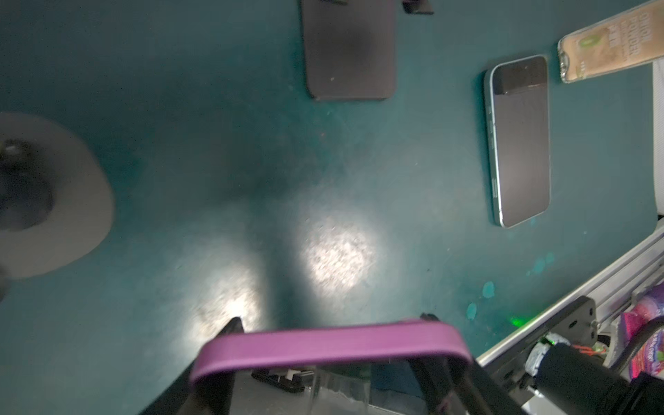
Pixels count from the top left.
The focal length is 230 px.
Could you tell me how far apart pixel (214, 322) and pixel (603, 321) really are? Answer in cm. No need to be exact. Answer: 49 cm
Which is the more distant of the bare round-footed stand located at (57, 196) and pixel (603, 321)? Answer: Pixel (603, 321)
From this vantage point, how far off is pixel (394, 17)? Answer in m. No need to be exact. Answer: 0.18 m
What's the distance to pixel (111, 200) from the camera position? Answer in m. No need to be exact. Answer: 0.14 m
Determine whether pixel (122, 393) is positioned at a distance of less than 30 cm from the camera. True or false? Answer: True
